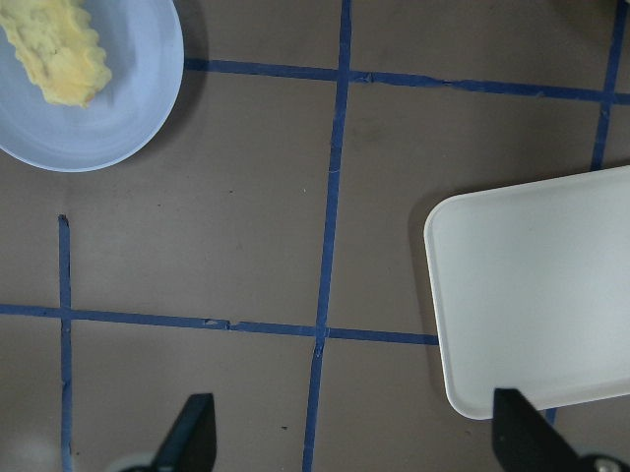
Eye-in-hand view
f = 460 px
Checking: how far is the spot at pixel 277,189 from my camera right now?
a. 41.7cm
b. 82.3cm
a

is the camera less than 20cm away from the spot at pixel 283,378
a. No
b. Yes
a

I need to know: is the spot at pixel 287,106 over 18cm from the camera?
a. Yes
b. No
a

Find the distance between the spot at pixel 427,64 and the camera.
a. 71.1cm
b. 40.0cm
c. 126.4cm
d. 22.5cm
b

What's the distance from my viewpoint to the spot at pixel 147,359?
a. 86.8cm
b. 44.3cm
b

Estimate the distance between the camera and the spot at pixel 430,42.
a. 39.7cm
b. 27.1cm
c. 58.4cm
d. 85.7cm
a

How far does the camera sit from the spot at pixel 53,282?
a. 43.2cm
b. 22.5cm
a

